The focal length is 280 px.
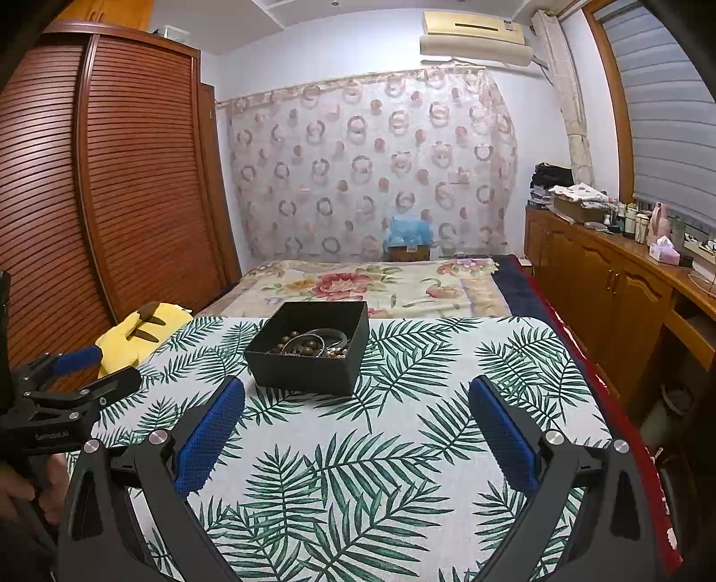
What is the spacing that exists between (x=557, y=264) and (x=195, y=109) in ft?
7.654

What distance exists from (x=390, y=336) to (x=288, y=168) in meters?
2.057

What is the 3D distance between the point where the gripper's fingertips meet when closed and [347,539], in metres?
0.151

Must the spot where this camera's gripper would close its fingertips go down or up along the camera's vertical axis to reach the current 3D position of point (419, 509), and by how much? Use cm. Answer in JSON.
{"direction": "down", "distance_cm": 13.2}

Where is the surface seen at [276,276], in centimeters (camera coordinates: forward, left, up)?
(142.6, 42.8, 13.5)

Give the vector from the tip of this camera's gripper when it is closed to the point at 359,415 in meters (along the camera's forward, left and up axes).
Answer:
(0.150, -0.002, -0.084)

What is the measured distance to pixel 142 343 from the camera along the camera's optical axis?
60.1 centimetres

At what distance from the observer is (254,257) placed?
240.4cm

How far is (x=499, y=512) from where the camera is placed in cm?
15.2

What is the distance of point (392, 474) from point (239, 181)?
97.31 inches

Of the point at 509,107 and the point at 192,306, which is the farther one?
the point at 509,107

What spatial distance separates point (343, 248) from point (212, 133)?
5.085 feet

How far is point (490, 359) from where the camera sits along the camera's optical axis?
32.4 cm

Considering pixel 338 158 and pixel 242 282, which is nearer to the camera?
pixel 242 282

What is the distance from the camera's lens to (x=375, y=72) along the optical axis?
61.87 inches

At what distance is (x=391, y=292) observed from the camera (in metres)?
1.210

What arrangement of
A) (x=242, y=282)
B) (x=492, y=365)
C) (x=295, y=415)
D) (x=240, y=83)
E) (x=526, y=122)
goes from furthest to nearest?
(x=240, y=83) → (x=526, y=122) → (x=242, y=282) → (x=492, y=365) → (x=295, y=415)

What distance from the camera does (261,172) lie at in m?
2.039

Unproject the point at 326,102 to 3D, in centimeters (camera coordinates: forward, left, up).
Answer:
(173.0, 23.1, 155.7)

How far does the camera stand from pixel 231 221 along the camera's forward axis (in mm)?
2207

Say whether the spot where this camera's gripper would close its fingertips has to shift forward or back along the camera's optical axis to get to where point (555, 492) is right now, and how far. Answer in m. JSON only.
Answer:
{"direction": "back", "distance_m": 0.088}

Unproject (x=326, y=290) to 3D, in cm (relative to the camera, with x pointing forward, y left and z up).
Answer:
(129.8, 14.2, 5.6)

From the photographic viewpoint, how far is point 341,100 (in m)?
1.716

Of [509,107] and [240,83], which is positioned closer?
[509,107]

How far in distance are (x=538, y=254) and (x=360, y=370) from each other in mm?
2002

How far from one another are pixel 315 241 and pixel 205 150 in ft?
4.090

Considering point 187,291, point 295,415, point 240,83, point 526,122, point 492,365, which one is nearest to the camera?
point 295,415
